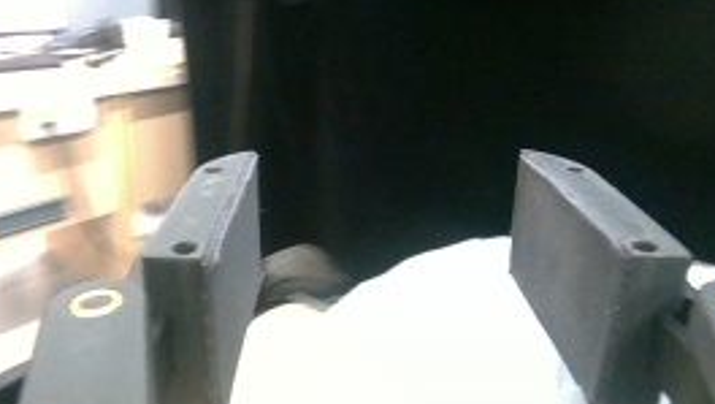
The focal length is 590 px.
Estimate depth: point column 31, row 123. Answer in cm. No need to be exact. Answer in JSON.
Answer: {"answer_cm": 143}
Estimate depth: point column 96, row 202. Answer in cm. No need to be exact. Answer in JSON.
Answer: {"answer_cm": 164}
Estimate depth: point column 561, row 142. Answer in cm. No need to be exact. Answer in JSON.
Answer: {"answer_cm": 123}
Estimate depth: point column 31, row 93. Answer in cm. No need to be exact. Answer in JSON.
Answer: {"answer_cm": 141}
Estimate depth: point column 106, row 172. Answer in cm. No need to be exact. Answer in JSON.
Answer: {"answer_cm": 165}
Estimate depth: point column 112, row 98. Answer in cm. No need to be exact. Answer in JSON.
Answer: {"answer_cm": 159}
